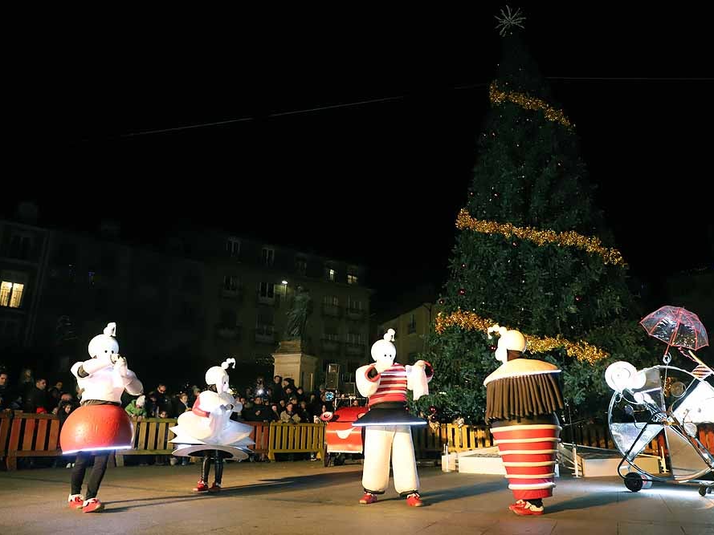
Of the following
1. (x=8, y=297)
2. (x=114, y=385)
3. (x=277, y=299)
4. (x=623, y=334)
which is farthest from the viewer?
(x=277, y=299)

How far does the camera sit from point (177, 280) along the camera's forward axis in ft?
150

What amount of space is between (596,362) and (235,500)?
24.5 ft

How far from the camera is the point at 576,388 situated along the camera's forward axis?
1068 centimetres

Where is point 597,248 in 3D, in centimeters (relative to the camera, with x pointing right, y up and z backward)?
(511, 41, -1175)

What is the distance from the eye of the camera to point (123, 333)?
141 feet

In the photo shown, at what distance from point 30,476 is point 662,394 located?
9641mm

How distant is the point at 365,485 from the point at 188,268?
139 feet

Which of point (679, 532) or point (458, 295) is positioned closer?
point (679, 532)

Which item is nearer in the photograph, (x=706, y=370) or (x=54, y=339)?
(x=706, y=370)

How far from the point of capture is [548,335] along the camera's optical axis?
11367 mm

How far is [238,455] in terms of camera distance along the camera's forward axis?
7885mm

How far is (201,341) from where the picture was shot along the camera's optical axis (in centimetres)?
4573

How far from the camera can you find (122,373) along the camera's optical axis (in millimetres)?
6444

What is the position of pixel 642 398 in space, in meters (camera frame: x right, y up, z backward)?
(3.81, -1.74, -7.38)

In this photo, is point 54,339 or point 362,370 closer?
point 362,370

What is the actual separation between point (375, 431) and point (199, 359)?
40.2 metres

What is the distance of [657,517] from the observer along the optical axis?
534cm

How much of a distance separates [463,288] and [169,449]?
25.0ft

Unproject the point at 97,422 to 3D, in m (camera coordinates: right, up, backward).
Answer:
(-2.84, -1.69, -6.10)

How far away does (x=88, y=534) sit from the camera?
4482 mm

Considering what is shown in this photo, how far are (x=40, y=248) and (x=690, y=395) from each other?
141 feet

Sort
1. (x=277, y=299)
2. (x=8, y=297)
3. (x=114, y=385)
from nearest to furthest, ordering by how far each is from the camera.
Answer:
(x=114, y=385), (x=8, y=297), (x=277, y=299)
